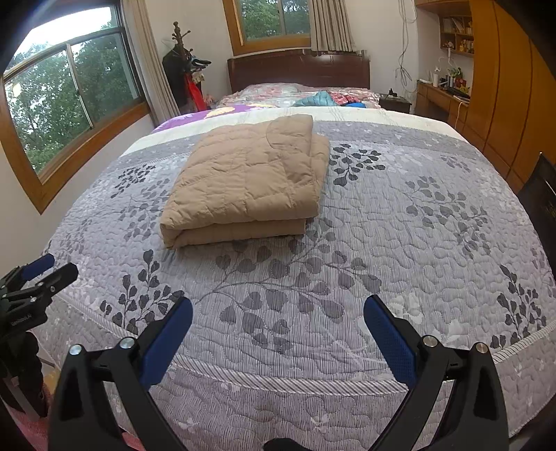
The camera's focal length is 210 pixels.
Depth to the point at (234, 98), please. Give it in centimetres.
211.4 cm
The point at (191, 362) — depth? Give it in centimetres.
18.3 cm
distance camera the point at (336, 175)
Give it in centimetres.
35.8 cm
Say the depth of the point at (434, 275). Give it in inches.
8.2 in
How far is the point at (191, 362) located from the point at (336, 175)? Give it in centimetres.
35.6 cm
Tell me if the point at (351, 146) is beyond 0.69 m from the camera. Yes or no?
No
